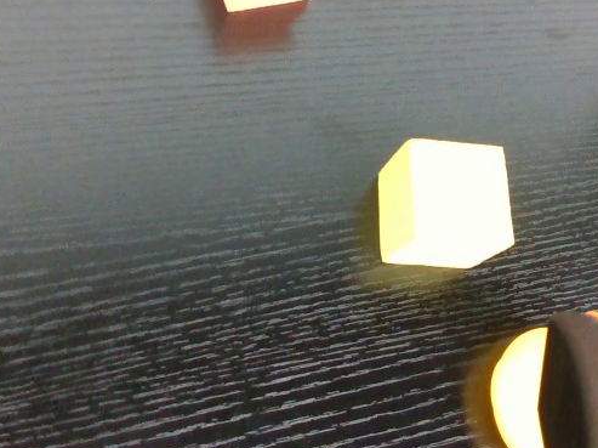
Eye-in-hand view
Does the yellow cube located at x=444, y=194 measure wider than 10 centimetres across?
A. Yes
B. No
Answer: B. No
